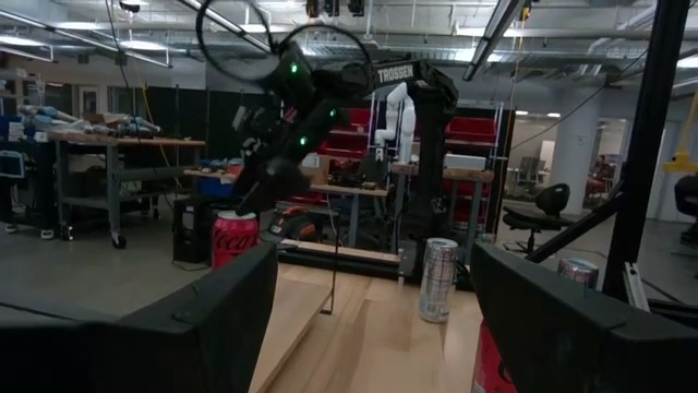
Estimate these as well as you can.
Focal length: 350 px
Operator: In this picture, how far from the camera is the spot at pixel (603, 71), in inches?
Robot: Roughly 176.2 in.
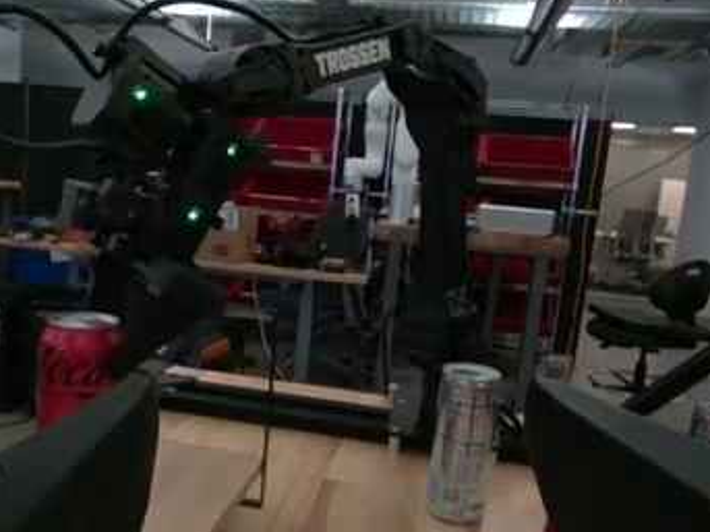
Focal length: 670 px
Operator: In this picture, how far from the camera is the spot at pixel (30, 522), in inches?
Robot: Roughly 2.2 in.
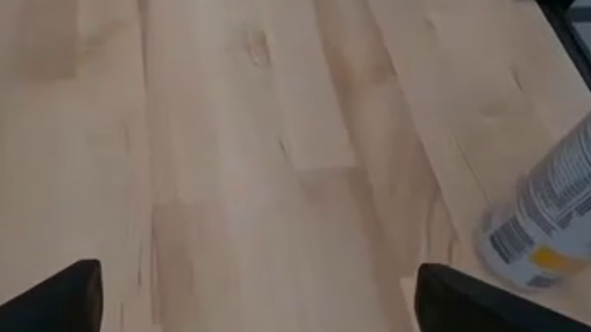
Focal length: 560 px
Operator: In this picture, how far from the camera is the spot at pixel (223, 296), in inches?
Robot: Roughly 12.0 in.
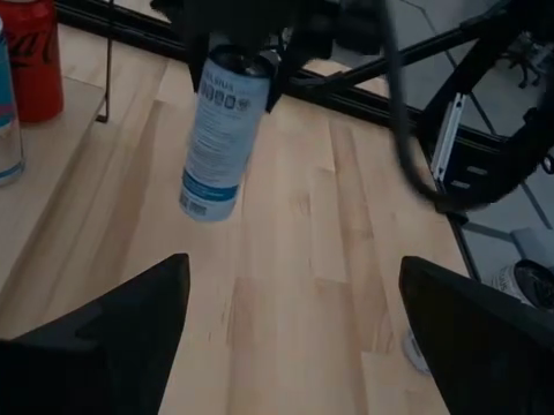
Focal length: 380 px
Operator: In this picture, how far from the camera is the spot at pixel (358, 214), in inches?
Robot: Roughly 20.7 in.
